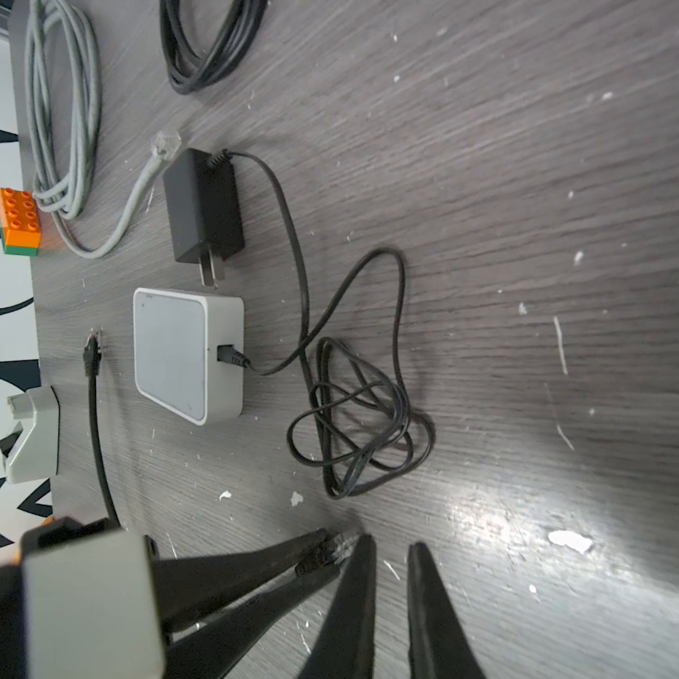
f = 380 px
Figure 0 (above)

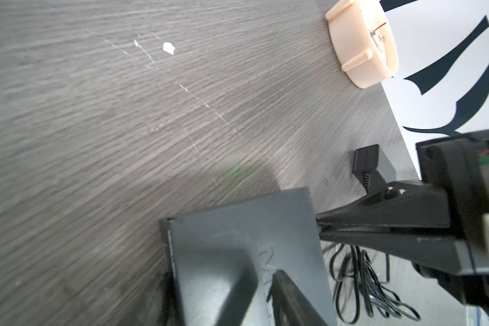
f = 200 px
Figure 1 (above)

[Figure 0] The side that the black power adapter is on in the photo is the left.
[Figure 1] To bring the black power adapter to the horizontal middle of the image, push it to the left.
